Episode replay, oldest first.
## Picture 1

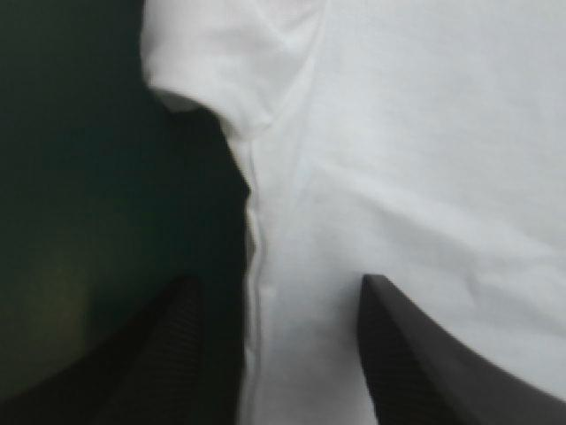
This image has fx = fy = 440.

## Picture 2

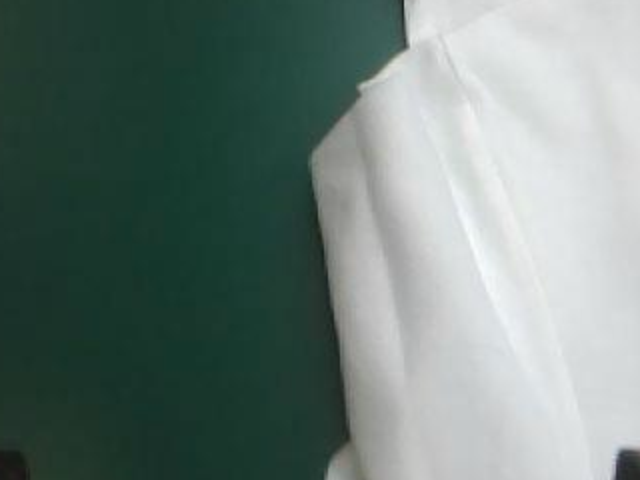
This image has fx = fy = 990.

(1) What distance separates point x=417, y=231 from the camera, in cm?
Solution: 29 cm
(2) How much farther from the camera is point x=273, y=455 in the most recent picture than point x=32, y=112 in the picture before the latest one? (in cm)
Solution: 18 cm
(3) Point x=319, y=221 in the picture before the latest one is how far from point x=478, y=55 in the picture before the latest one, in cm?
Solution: 7 cm
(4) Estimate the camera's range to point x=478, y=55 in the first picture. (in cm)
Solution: 14 cm
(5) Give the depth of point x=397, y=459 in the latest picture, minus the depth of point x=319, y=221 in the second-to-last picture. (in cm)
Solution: 15 cm
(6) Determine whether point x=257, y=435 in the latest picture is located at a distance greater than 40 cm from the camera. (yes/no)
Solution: No
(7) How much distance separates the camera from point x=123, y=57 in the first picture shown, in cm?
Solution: 12 cm
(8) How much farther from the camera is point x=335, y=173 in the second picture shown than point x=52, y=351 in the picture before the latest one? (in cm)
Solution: 18 cm
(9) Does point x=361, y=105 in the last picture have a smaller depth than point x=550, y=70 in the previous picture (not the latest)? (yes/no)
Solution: No
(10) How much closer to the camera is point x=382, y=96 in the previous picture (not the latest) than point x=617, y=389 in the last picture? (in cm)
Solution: 18 cm
